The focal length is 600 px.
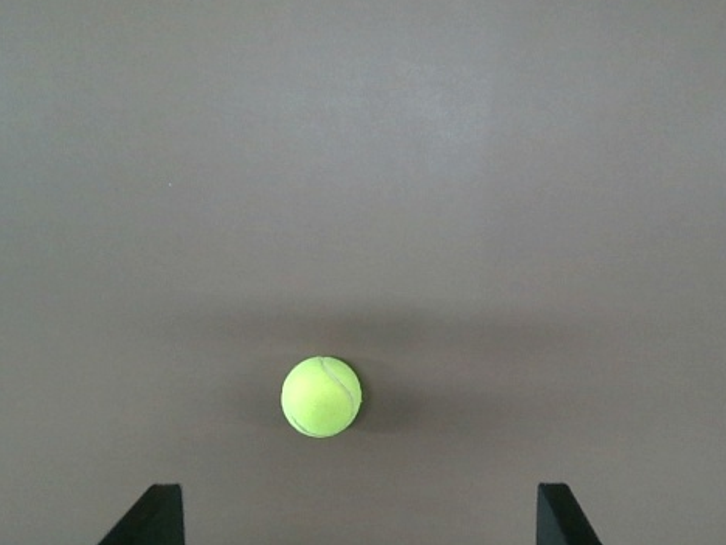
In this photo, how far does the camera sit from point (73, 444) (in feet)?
1.829

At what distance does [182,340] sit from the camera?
1.770ft

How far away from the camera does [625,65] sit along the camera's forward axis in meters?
0.485

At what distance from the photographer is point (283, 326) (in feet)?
1.746

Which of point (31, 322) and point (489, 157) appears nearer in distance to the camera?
point (489, 157)

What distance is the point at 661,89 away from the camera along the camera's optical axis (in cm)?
48.5

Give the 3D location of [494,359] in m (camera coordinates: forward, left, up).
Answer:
(0.522, -0.115, -0.076)

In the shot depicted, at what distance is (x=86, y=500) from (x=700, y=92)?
64.9 cm

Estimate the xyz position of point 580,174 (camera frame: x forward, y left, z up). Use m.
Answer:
(0.498, -0.185, 0.083)

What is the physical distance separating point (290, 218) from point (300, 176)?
0.037m

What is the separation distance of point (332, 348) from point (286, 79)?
232mm

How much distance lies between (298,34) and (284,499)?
16.00 inches

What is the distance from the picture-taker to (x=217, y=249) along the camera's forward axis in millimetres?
528

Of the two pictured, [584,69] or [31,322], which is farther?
[31,322]

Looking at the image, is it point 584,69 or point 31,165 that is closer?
point 584,69

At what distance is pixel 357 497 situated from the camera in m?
0.547

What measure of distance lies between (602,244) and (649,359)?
11.1 cm

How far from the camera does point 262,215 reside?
0.522m

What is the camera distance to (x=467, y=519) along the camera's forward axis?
0.542 meters

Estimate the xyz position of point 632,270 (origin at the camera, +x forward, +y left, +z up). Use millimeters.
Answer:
(504, -232, 1)

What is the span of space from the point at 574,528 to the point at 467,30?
449 mm
